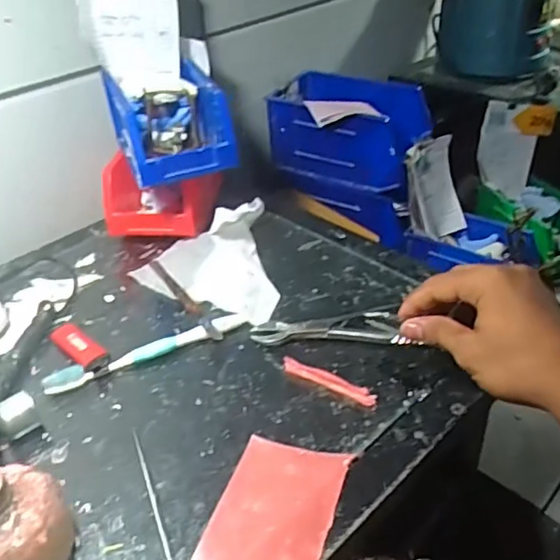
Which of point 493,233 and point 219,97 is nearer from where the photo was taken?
point 219,97

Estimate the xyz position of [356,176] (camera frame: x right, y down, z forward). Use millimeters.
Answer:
(110, -148, 830)

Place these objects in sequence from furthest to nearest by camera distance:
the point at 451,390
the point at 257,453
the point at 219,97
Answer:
the point at 219,97 > the point at 451,390 > the point at 257,453

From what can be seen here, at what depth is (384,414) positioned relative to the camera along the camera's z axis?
45.3cm

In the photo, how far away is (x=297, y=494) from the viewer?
39.9 centimetres

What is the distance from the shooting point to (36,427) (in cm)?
45.7

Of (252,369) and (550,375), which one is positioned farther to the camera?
(252,369)

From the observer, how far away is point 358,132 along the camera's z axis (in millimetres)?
788

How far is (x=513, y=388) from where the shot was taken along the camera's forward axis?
367 millimetres

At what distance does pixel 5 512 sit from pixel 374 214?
627 mm

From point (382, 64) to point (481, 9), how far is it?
190mm

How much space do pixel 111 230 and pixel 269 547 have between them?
39.5 cm

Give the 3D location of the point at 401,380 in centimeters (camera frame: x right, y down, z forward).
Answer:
(10.0, 8.3, 48.0)

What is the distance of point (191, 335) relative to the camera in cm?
52.3

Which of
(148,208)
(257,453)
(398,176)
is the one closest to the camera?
(257,453)

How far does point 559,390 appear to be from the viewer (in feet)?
1.134

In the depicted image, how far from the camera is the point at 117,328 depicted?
55.3cm

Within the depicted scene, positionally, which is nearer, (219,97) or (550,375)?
(550,375)

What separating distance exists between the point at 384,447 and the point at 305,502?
0.249 ft

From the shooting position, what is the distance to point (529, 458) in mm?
610

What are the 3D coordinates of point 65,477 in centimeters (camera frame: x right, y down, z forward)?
(-15.6, 14.4, 42.3)

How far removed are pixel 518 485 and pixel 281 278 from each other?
0.336 m

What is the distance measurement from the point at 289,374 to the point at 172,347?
4.32 inches
